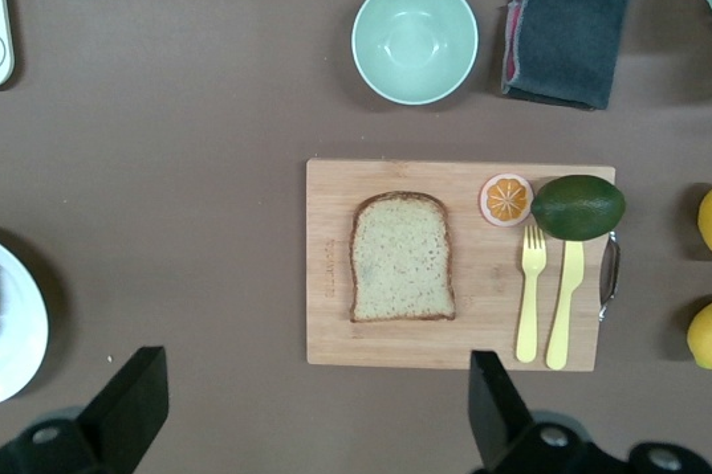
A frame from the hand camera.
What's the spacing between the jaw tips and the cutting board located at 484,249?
Approximately 42.6 cm.
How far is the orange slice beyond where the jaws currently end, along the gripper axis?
Approximately 38.3 cm.
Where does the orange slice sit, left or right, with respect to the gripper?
Right.
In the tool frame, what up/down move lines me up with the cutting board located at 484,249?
Down: 6.7 cm.
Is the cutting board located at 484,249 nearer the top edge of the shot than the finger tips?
Yes.
